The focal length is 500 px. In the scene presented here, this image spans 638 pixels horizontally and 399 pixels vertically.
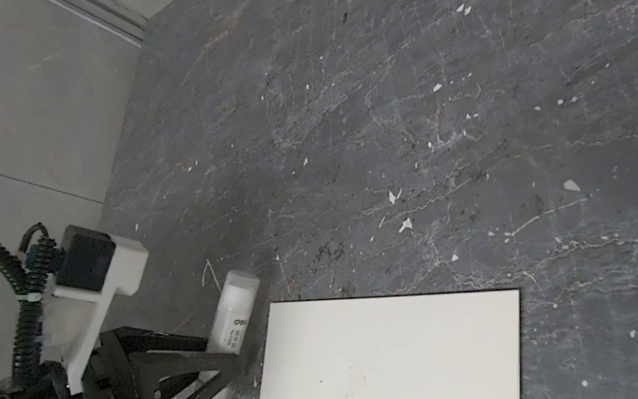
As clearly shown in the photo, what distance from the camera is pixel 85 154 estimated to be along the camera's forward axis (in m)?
0.884

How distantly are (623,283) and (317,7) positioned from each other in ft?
1.201

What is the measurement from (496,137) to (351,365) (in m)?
0.165

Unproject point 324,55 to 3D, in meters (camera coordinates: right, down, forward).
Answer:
(0.007, -0.118, 0.453)

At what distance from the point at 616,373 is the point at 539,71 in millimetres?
160

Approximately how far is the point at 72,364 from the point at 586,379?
11.67 inches

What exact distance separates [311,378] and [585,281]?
0.202 m

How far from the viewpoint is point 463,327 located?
0.889 feet

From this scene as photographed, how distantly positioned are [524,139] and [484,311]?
93 mm

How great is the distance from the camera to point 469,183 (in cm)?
29.4

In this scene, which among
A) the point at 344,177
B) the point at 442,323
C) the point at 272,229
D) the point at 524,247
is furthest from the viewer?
the point at 272,229

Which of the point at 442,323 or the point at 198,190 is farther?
the point at 198,190

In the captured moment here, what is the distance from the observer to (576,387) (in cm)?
21.5

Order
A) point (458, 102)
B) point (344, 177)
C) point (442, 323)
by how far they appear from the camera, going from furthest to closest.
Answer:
point (344, 177) > point (458, 102) > point (442, 323)

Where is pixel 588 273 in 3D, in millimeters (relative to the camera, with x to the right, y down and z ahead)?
(130, 34, 225)

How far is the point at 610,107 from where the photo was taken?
23.7 centimetres

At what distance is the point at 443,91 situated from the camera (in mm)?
330

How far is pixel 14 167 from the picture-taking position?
0.826 m

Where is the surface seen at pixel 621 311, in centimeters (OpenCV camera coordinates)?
(13.7, 4.8, 20.8)

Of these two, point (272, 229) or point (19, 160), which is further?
point (19, 160)

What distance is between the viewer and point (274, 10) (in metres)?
0.548

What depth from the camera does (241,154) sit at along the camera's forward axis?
520 millimetres

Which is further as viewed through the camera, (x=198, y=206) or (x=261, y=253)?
(x=198, y=206)
